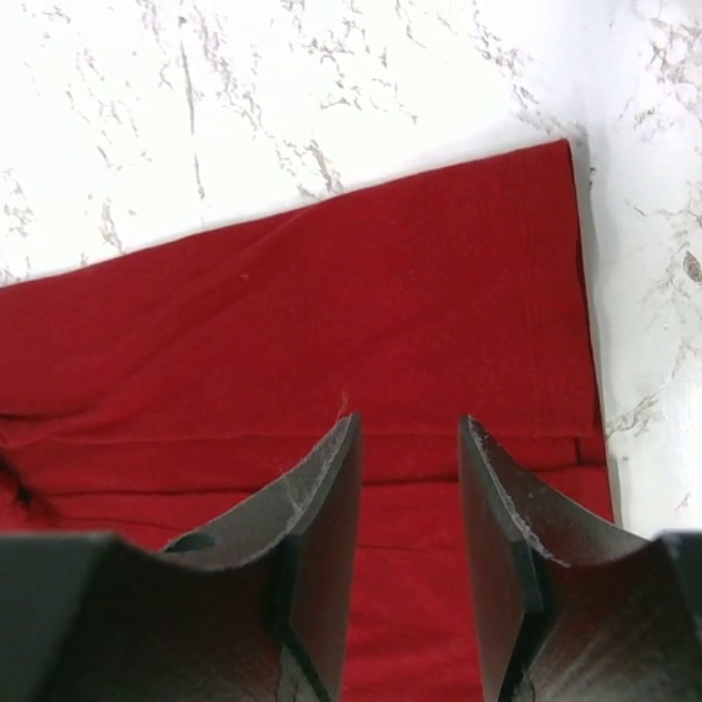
Query: In 3D, how far are the fingertips from the marble? Round it.
Result: around 29 cm
Query: Please find the distance between the red cloth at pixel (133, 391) and the gripper's fingertips. Round it.
Result: around 24 cm
